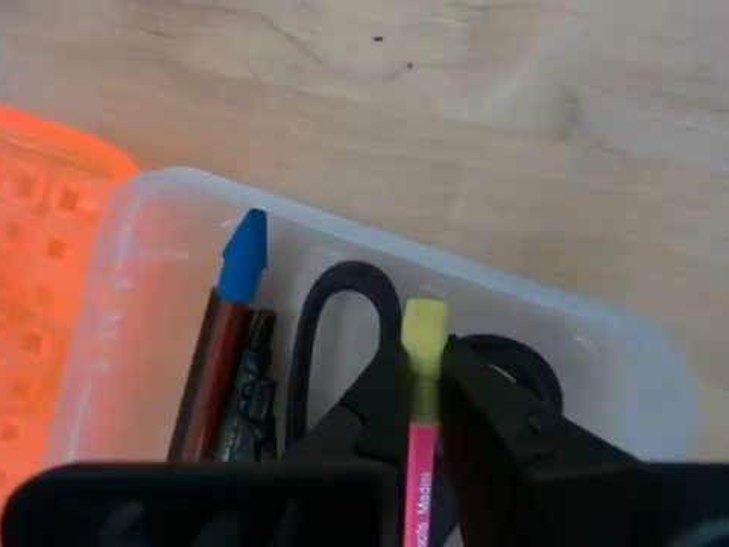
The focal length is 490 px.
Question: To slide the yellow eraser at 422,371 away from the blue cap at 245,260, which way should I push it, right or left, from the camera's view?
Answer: right

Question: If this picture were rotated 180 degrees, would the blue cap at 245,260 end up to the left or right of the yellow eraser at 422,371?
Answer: right

